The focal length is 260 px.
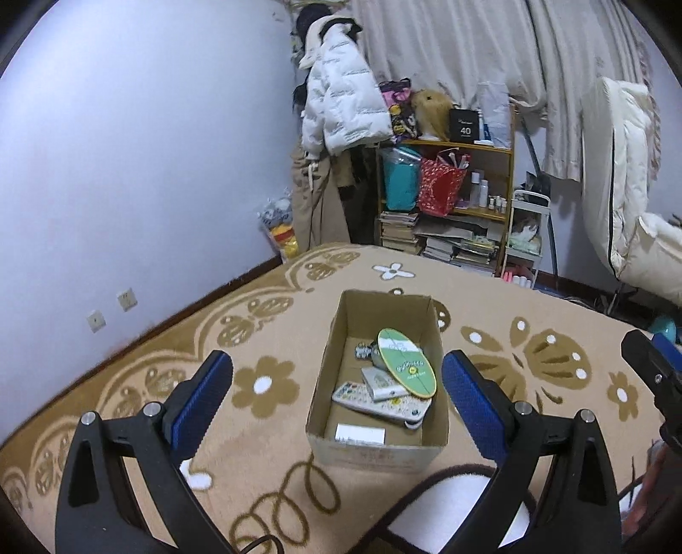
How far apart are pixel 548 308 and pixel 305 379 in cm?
56.6

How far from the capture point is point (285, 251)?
4.762 feet

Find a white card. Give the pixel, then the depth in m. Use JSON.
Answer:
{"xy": [360, 435], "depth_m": 0.285}

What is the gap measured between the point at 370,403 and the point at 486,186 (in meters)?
1.209

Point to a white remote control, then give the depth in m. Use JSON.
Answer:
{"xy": [380, 407], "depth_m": 0.299}

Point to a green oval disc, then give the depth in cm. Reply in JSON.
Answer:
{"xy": [407, 362], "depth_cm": 32.9}

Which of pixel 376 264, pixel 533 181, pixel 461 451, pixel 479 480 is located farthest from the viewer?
pixel 533 181

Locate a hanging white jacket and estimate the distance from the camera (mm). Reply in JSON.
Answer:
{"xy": [341, 102], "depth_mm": 881}

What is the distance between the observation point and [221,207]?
4.021ft

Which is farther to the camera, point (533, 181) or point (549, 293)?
point (549, 293)

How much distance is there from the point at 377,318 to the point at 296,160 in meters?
1.130

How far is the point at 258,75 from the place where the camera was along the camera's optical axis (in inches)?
43.48

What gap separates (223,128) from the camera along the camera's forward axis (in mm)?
1083

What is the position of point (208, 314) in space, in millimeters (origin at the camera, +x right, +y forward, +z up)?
(-309, 572, -85)

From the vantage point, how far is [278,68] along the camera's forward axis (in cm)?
117.8

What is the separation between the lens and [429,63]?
95.3 cm

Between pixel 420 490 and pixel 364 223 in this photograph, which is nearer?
pixel 420 490

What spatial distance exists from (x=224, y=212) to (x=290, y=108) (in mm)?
754

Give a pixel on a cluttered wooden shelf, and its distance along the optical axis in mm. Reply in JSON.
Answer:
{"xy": [490, 179], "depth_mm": 1114}

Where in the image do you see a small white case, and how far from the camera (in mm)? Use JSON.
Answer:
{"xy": [380, 382], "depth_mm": 319}

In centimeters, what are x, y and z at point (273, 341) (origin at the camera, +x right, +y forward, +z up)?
(-12.0, 47.3, -11.7)

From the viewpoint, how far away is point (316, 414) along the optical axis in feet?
0.862

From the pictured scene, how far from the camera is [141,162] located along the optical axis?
2.728ft
